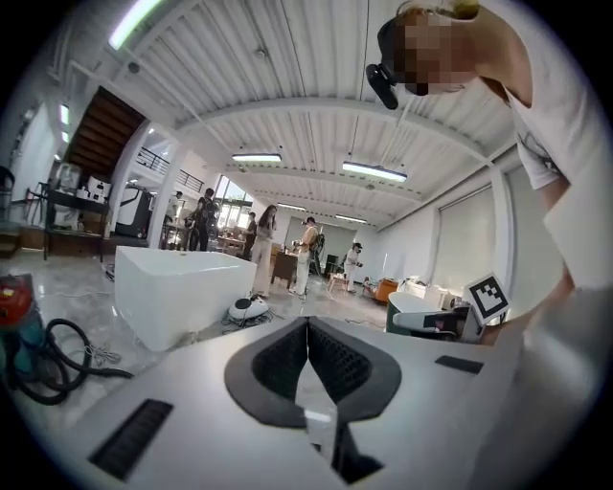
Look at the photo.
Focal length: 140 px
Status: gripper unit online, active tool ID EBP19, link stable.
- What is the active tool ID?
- The active tool ID is EBP19.
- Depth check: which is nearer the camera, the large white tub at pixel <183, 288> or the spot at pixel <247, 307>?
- The large white tub
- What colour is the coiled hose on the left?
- The hose is black.
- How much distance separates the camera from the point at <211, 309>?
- About 1.14 metres
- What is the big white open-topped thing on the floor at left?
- Bathtub
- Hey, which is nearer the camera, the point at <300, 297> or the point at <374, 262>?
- The point at <300, 297>
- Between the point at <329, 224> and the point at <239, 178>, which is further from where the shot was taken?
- The point at <329, 224>
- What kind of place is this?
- It is a large indoor workshop-like space with several people in it.
